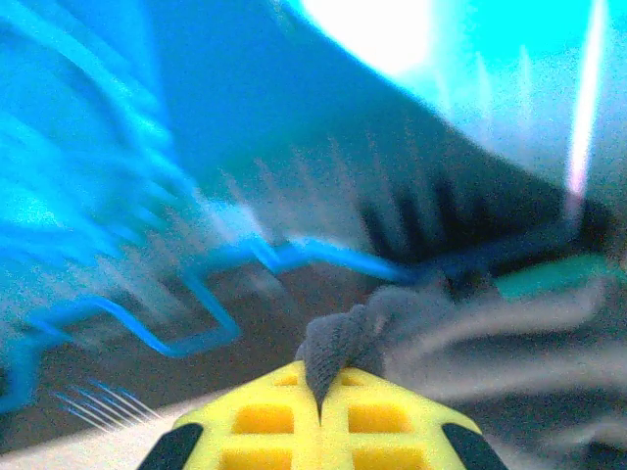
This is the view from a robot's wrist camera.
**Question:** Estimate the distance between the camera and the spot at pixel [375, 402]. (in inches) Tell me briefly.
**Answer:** Somewhere near 2.8 inches.

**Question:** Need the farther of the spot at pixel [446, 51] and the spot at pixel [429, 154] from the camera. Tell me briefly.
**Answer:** The spot at pixel [429, 154], by depth.

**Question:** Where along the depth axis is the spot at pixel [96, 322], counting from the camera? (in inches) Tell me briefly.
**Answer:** 20.2 inches.

